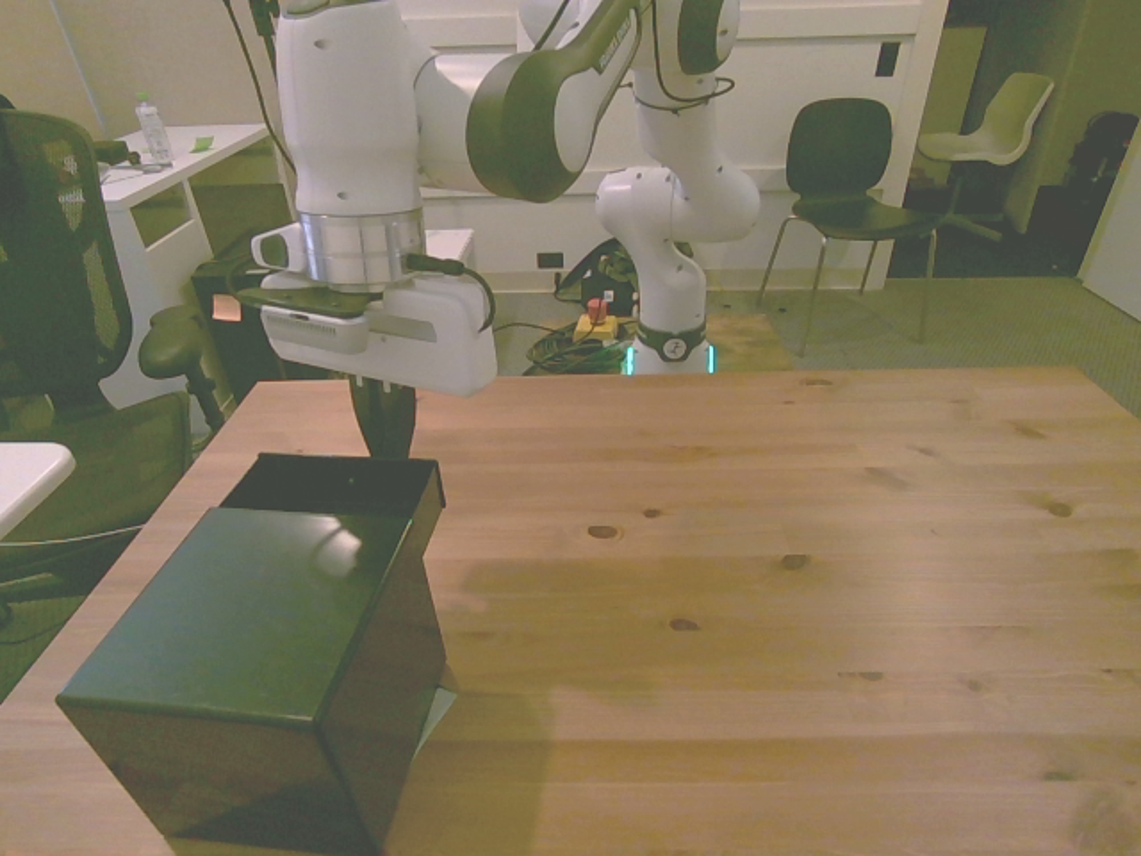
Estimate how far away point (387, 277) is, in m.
0.479
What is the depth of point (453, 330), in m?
0.474
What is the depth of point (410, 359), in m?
0.502
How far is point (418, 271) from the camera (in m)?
0.488
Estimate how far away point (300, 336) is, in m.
0.545
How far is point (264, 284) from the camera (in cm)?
53.1
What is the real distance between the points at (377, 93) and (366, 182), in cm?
5.3
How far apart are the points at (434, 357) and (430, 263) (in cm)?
6.5
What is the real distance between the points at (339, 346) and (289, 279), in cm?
5.9
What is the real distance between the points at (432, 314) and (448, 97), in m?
0.147
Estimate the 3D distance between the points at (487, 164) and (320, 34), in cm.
12.3
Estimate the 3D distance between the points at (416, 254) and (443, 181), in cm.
7.0
